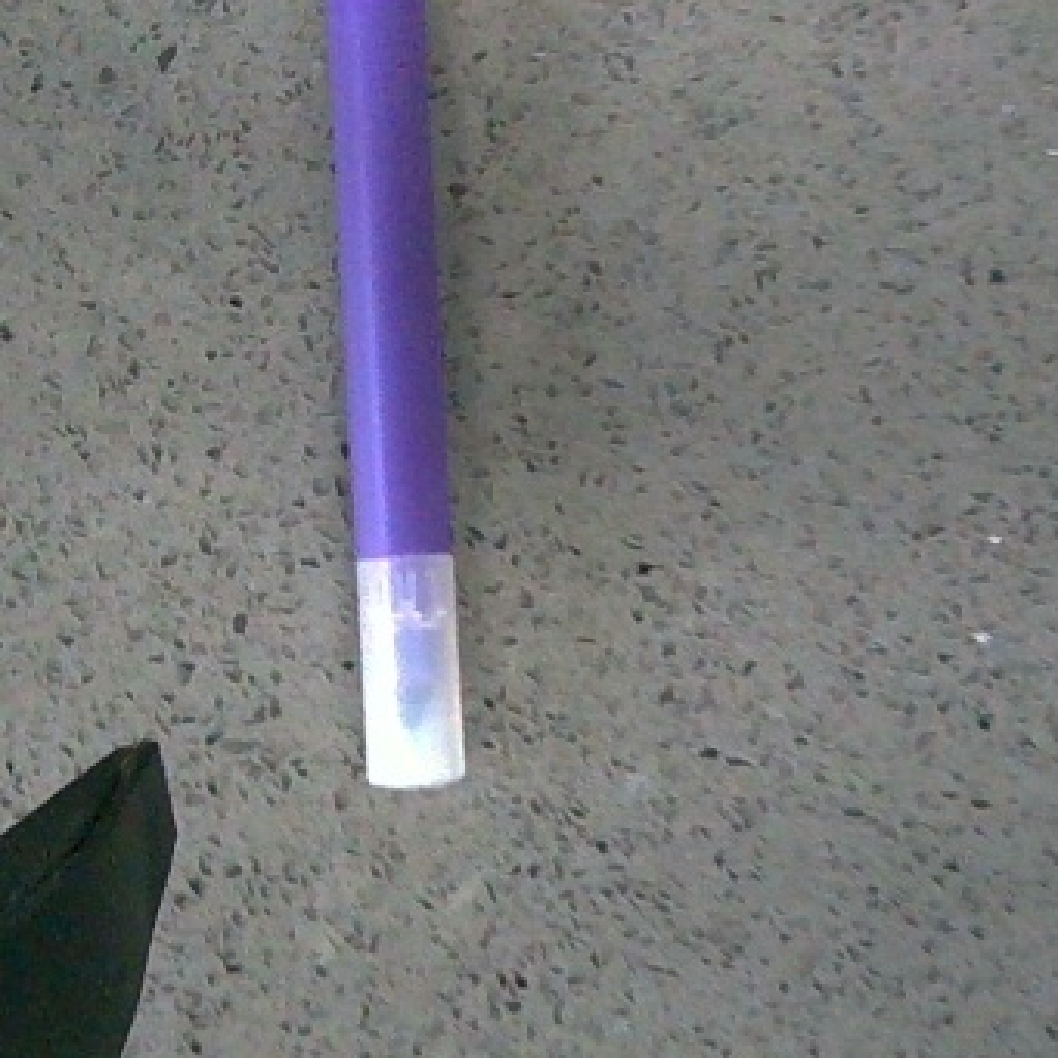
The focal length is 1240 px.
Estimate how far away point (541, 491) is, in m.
0.20
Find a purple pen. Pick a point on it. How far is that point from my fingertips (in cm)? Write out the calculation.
Where the fingertips would meet: pixel (654, 797), depth ≈ 10.2 cm
Purple pen: pixel (395, 333), depth ≈ 19.2 cm
Forward = object depth − fingertip depth = 19.2 − 10.2 = 9.0 cm
Right of the fingertips ≈ -3.2 cm
Down from the fingertips ≈ -5.3 cm
Straight-line distance = √(forward² + right² + down²) = √(9.0² + (-3.2)² + (-5.3)²) = 10.9 cm
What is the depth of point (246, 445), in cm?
19.7
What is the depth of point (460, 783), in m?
0.20
